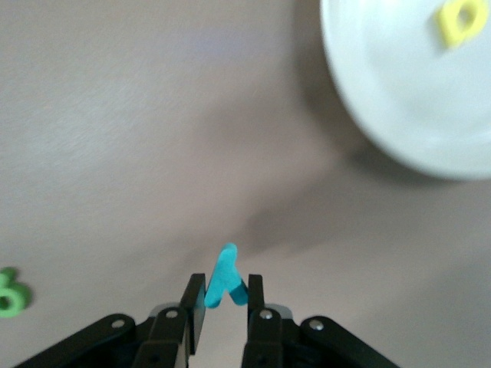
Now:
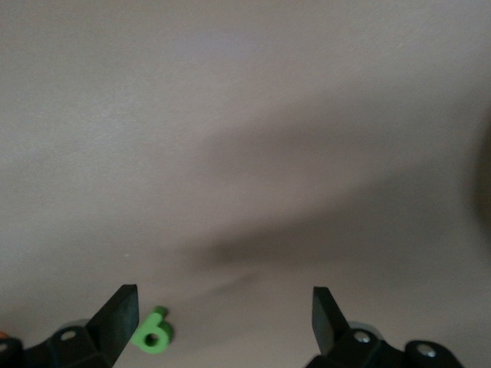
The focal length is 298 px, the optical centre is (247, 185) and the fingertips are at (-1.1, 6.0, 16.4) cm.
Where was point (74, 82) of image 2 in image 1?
out of view
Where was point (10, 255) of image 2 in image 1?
out of view
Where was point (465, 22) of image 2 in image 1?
out of view
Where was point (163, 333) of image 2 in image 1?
[16, 296]
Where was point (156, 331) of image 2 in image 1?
[6, 293]
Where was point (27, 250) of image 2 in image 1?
out of view
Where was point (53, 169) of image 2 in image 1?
out of view
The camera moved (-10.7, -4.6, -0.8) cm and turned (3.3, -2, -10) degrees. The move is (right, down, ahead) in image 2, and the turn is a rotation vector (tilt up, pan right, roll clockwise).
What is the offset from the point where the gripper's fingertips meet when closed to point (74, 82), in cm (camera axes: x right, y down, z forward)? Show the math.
Same point in image 1: out of view, so can't triangulate
Estimated depth ≈ 18.6 cm
Right of the camera ≈ -11.0 cm
Down from the camera ≈ -6.5 cm
From the fingertips = (right, down, depth) - fingertips = (-11.0, -6.5, 18.6) - (-1.1, 6.0, 16.4) = (-9.9, -12.5, 2.2) cm
Would the fingertips close on that exact spot? no
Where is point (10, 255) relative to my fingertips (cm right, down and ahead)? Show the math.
Same point in image 1: out of view, so can't triangulate
Estimated depth ≈ 20.8 cm
Right of the camera ≈ -16.8 cm
Down from the camera ≈ 5.0 cm
From the fingertips = (right, down, depth) - fingertips = (-16.8, 5.0, 20.8) - (-1.1, 6.0, 16.4) = (-15.7, -1.0, 4.4) cm
Would the fingertips close on that exact spot? no
